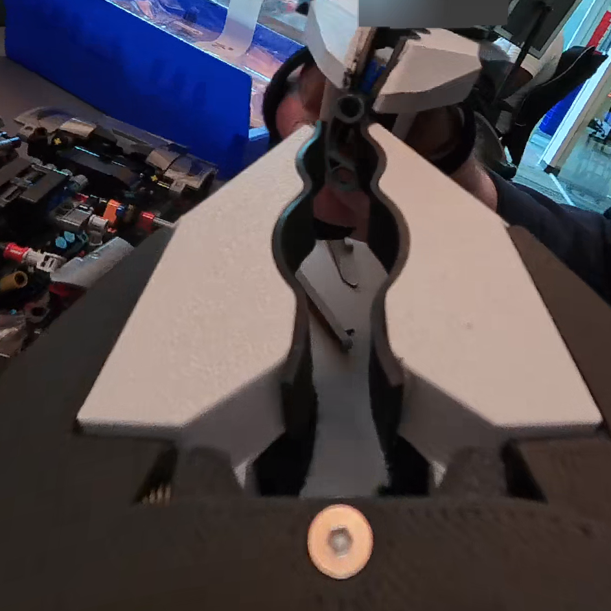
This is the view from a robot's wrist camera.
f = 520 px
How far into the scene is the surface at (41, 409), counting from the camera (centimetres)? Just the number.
7.2
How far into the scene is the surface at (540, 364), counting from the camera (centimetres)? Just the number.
7.2
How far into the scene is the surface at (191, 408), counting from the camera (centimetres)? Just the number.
7.1
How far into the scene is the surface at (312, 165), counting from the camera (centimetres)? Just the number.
11.4
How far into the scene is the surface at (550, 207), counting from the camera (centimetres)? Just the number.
38.4
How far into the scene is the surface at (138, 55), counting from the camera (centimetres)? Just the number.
42.0
